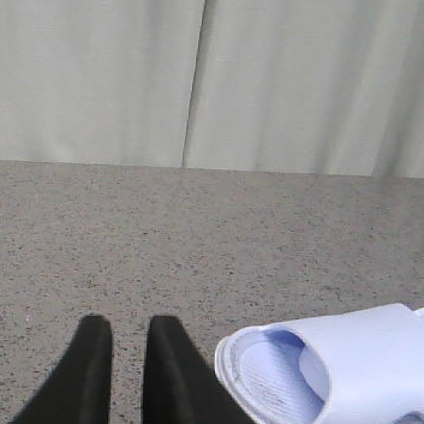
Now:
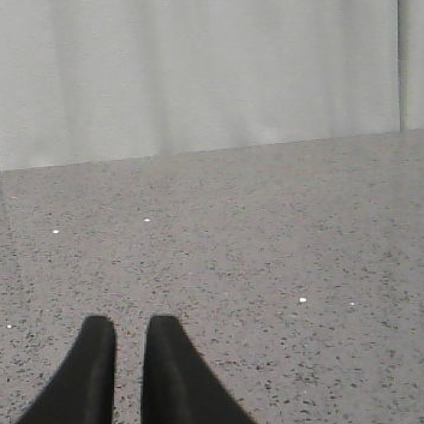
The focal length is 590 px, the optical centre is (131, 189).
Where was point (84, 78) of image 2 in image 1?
out of view
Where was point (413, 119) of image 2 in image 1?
[193, 159]
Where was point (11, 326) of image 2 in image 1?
out of view
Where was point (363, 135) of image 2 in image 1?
[148, 167]
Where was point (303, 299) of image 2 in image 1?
hidden
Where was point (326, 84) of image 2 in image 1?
[123, 113]
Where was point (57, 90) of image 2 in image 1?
out of view
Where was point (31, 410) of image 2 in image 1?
on the gripper
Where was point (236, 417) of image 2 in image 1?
on the gripper
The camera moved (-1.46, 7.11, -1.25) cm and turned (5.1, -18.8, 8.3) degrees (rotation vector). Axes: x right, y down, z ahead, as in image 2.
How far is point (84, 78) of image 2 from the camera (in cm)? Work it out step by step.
In image 1: out of view, so can't triangulate
Depth by eye ≈ 60.7 cm
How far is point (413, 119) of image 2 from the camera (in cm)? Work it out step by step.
In image 1: (193, 159)
Lens distortion: small
Corrected for the turn = (193, 159) rotated by (-5.1, 18.8, -8.3) degrees = (401, 187)
Shift in y = 187 − 119 = 68 px
Pixels from centre = 187 − 189 = -2 px
Depth = (focal length × move down − pixels from centre × move ahead) / shift = (590 × 7.11 − (-2) × (-1.25)) / 68 = (4194.9 − 2.5) / 68 = 4192.4 / 68 = 61.7 cm
